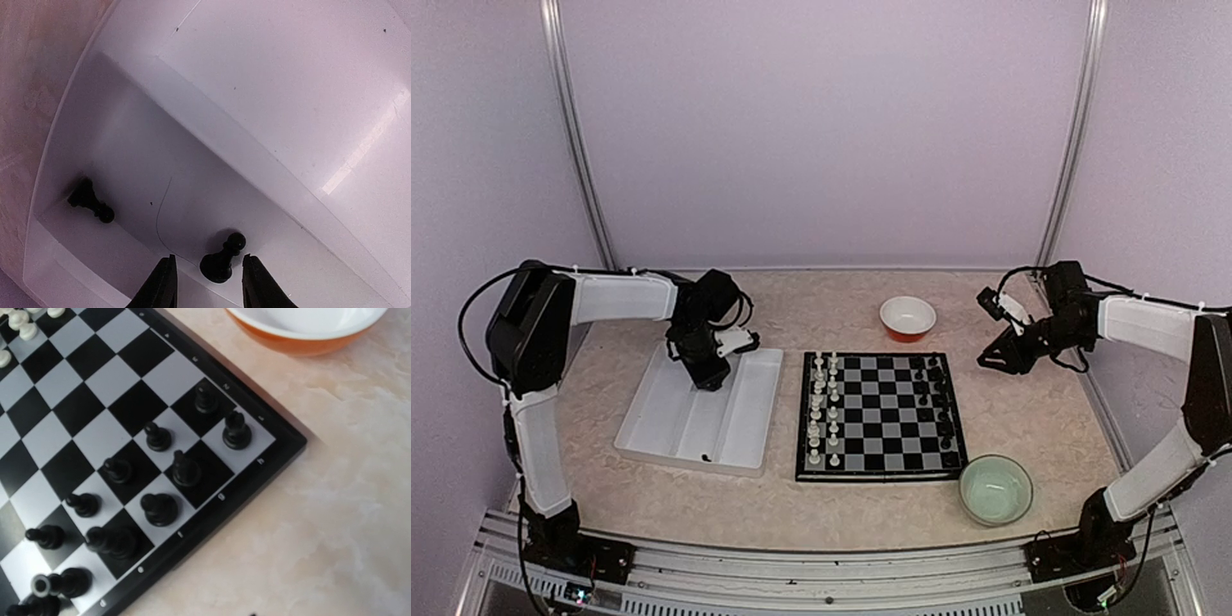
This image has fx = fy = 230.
Check: the white tray @ (276,95) nearer than 3.5 centimeters to camera?
no
How much distance separates the camera from the upright black pawn @ (222,257) (centimeters)? Roughly is fine. Just the number.
10
I'd like the distance from the camera to the spot at pixel (258,119). Answer in centimeters. Roughly is fine. Just the number.
8
Please report the distance between the lens and the spot at pixel (17,186). Answer in centimeters. Roughly is fine. Just the number.
13
closer to camera: the spot at pixel (329,98) or the spot at pixel (49,108)?
spot at pixel (329,98)
Range to the spot at pixel (114,261) (centimeters)? Roughly is fine. Just the number.
9
What is the true 3D distance from the spot at pixel (158,88) to the spot at pixel (17,186) (centimeters)? Roughly is fine. Just the number.
14
